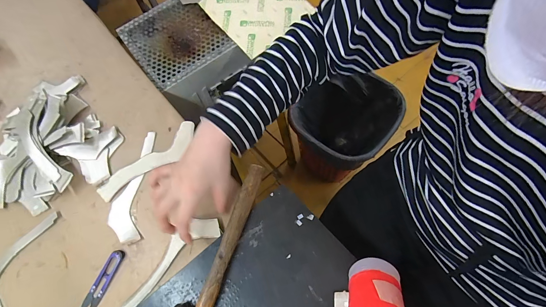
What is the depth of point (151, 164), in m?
0.447
